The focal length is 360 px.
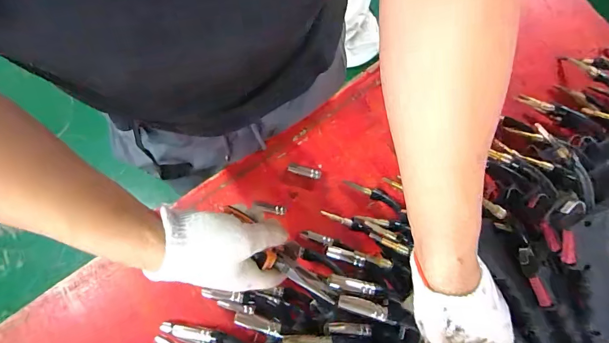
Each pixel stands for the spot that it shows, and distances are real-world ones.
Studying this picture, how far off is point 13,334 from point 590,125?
0.869m

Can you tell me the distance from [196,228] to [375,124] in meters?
0.355

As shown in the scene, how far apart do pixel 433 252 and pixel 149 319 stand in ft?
1.381

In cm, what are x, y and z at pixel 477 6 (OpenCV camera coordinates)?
(11.6, -11.1, 23.9)

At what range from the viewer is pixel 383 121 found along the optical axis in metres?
0.571

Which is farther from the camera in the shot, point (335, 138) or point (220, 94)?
point (335, 138)

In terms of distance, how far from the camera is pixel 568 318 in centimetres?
42.6

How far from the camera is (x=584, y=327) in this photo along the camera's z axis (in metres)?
0.423

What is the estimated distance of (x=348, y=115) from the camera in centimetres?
57.7

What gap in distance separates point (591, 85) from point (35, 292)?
1623mm

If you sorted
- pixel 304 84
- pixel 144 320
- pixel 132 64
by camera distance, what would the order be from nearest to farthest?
pixel 132 64 < pixel 304 84 < pixel 144 320

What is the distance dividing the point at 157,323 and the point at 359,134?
411 mm

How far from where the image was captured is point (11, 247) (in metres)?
1.257

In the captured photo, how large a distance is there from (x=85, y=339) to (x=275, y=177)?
14.29 inches

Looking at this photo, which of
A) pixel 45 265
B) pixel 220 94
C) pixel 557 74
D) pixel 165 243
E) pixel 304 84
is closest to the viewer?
pixel 165 243

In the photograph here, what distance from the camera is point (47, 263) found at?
1.235 m

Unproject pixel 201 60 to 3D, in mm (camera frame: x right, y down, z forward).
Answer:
(-99, -107, 342)

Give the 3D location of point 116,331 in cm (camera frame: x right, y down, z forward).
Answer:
(-27.2, 23.3, 51.6)

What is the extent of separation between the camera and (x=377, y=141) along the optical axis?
1.843 ft

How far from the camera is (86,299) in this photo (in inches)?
20.74

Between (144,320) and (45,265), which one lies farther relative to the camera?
(45,265)

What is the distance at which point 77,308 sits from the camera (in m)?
0.524

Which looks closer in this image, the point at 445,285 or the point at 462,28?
the point at 462,28
